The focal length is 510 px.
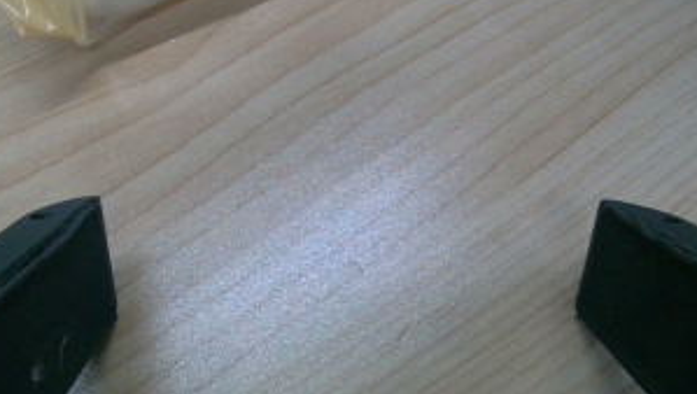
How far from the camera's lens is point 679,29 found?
135 mm

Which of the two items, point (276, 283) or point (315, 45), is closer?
point (276, 283)

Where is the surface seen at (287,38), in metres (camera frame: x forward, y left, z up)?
(0.123, 0.015, 0.038)

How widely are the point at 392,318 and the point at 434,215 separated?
0.92 inches

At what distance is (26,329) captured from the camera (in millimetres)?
61

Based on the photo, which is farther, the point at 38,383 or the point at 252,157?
the point at 252,157

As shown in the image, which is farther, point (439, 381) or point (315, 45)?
point (315, 45)

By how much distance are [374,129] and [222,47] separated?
42 mm

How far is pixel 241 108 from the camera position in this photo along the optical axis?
0.113 m

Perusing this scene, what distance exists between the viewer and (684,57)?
0.428 ft

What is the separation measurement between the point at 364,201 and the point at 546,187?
0.128 ft

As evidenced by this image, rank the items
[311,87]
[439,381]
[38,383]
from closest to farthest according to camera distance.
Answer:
[38,383] → [439,381] → [311,87]

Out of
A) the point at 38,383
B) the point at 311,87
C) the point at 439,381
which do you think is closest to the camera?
the point at 38,383

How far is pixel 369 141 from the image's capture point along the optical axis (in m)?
0.112

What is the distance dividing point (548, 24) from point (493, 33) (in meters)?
0.015

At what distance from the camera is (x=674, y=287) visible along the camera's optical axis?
68mm

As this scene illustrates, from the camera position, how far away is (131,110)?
0.110m

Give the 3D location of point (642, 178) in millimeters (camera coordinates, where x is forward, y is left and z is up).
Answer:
(113, -63, 4)

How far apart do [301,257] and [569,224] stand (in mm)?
56

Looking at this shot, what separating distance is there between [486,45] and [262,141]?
60 millimetres

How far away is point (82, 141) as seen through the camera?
0.106m

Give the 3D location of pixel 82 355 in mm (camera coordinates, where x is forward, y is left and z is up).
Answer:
(74, 41, -24)

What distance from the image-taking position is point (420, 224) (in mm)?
104
